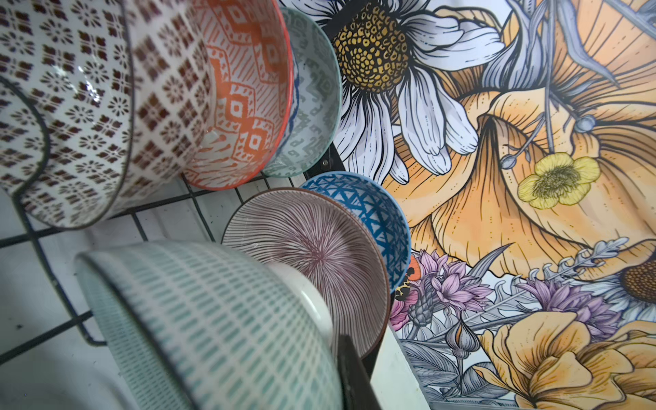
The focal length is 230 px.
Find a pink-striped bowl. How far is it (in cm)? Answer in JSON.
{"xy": [290, 225], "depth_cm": 17.5}
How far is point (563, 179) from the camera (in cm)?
24.7
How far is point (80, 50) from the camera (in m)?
0.116
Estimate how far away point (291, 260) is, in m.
0.190
